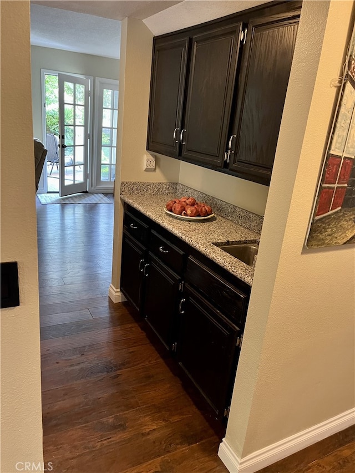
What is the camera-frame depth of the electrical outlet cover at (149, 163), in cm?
281.8
